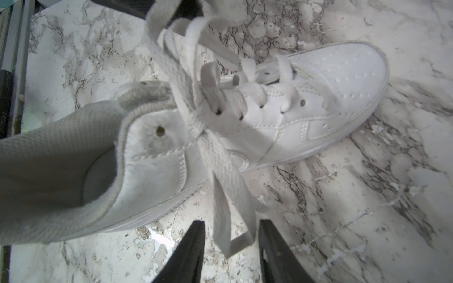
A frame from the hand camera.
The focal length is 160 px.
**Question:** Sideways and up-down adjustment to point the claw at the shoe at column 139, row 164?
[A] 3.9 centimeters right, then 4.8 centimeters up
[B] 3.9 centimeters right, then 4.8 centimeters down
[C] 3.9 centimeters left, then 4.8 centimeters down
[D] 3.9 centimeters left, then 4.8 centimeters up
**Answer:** [D] 3.9 centimeters left, then 4.8 centimeters up

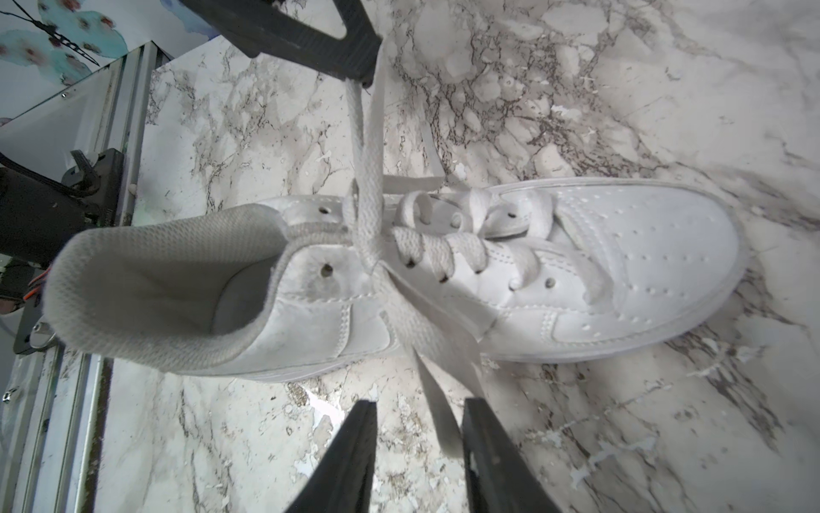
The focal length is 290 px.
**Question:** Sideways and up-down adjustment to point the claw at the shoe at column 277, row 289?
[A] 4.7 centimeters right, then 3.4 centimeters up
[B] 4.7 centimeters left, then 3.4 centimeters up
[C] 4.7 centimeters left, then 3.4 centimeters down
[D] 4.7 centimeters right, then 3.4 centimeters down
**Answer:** [B] 4.7 centimeters left, then 3.4 centimeters up

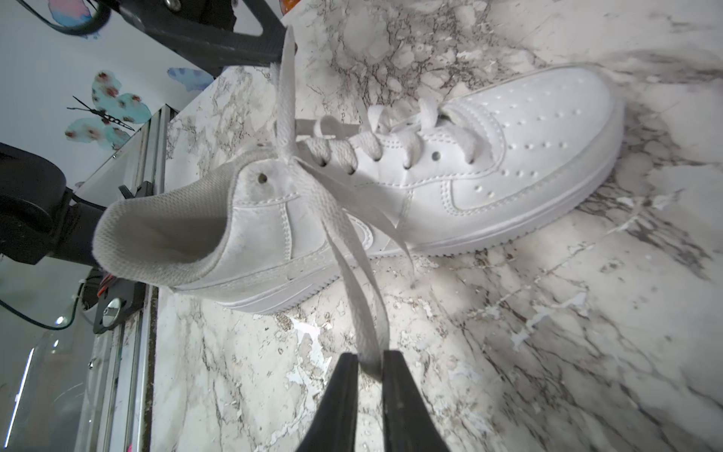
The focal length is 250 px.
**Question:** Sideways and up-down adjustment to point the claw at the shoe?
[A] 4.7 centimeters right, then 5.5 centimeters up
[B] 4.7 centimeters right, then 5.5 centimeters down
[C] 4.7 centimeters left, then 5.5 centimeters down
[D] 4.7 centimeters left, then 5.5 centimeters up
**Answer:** [A] 4.7 centimeters right, then 5.5 centimeters up

